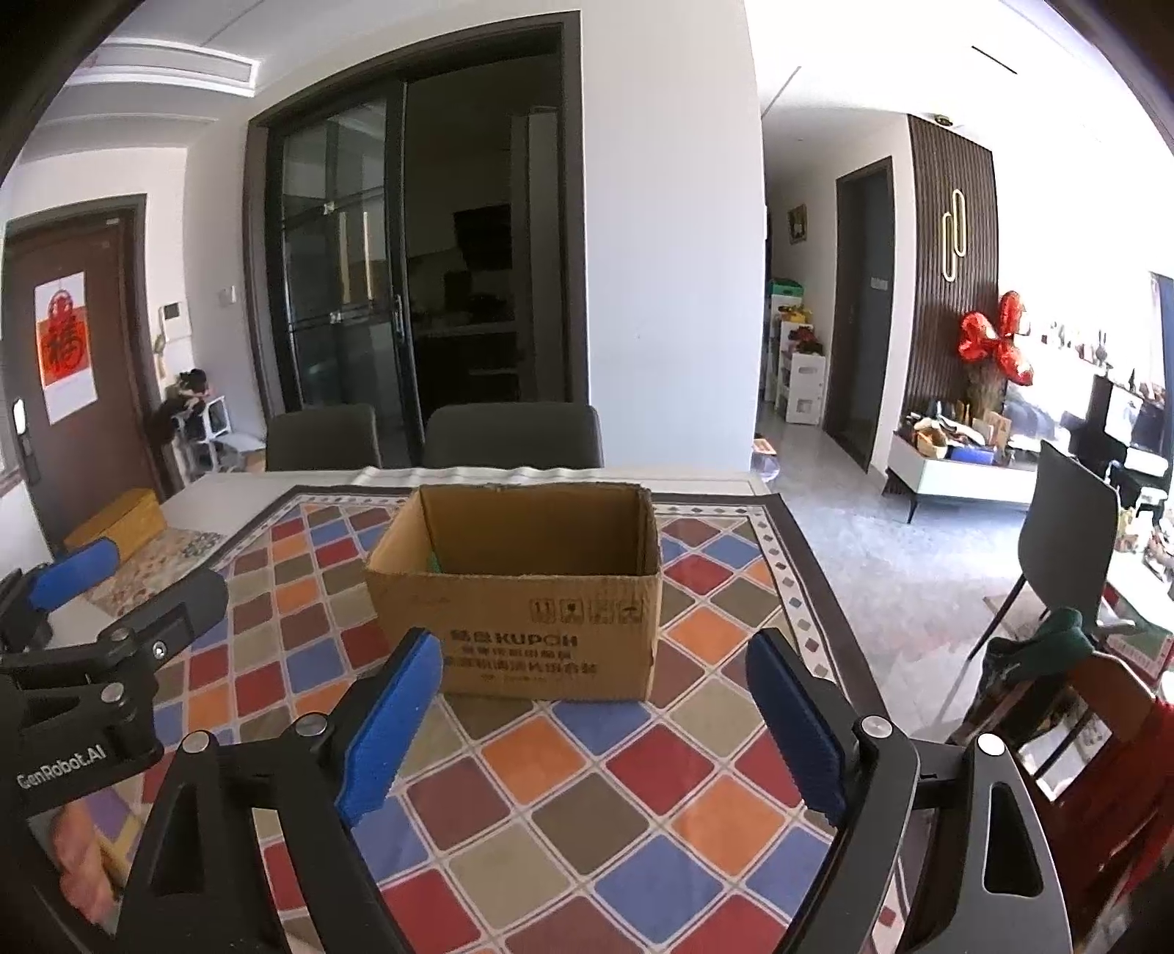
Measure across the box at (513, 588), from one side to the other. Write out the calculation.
True size ~ 20.0 cm
Opposite edges: (513, 486), (513, 696)
Size in the image = 696 - 486 = 210 px
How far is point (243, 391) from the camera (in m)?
1.654
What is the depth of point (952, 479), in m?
1.820
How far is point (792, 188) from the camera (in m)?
3.221
